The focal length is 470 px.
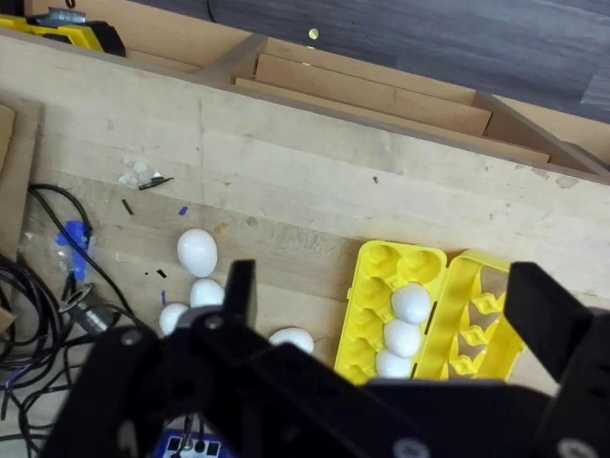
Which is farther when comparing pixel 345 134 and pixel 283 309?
pixel 283 309

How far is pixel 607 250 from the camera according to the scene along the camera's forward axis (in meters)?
0.558

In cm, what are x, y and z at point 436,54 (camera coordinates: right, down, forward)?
(37.0, -49.3, 132.7)

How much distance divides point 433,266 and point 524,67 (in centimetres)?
104.0

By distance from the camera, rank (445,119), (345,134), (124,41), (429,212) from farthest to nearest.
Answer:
(124,41), (445,119), (429,212), (345,134)

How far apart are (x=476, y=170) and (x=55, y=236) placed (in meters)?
0.507

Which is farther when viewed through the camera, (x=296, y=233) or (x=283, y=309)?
(x=283, y=309)

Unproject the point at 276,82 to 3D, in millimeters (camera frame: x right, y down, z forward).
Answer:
(-69, -349, 1109)

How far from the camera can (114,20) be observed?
1.185 m

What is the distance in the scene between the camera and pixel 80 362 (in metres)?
0.672

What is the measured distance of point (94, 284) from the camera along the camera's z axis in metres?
0.606

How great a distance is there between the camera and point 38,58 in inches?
18.91

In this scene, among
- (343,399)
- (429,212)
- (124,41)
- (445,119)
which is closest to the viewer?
(343,399)

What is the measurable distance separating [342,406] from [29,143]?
535 mm

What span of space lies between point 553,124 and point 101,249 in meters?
1.226

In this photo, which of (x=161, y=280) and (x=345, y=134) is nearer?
(x=345, y=134)

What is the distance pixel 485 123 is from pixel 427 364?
2.355 ft

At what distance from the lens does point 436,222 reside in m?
0.550

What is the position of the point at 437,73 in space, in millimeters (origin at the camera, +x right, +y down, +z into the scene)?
(380, -447, 1351)

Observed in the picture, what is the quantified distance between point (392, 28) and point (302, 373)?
1.364 metres

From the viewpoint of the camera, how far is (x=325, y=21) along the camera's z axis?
4.247 ft

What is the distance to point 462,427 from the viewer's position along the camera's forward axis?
85 mm

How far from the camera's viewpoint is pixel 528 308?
0.146 metres
